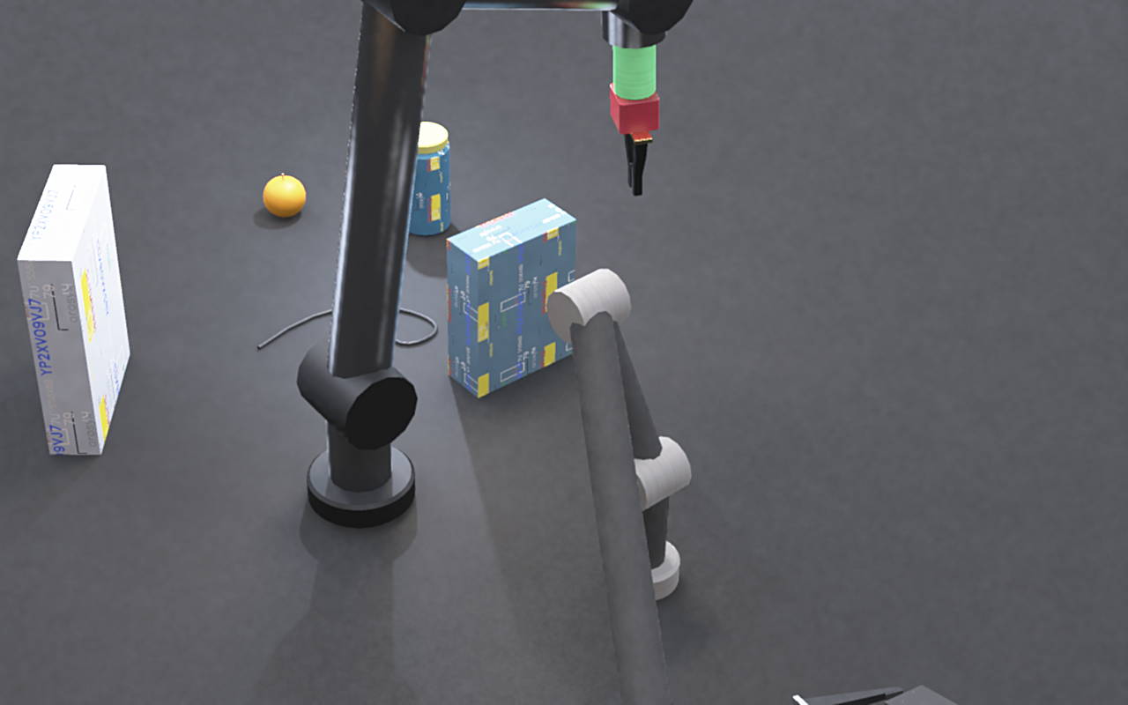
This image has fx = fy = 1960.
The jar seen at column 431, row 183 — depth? approximately 2.71 metres
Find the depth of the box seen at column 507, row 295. approximately 2.41 metres
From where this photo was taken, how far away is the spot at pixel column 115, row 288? approximately 2.42 metres
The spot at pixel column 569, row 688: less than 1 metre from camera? no
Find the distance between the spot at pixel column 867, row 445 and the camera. approximately 2.41 metres
